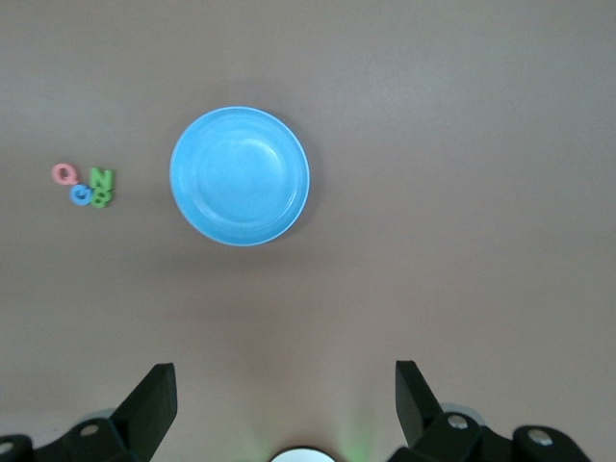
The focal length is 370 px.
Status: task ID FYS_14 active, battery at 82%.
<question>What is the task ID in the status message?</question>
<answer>FYS_14</answer>
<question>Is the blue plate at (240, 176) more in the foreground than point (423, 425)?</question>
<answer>nope</answer>
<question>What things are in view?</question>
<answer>A blue plate, four small toy letters, two black gripper fingers and part of a white rounded object at the bottom edge.</answer>
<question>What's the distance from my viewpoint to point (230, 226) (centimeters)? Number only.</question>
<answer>56.1</answer>
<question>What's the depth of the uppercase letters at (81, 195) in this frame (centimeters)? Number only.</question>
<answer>56.3</answer>
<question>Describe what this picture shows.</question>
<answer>A blue plate and a small cluster of colourful toy letters sit on a plain grey-brown surface, with two black gripper fingers at the bottom edge.</answer>
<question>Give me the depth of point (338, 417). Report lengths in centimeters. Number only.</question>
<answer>65.2</answer>
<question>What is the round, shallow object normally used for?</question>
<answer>It is normally used for serving or holding food.</answer>
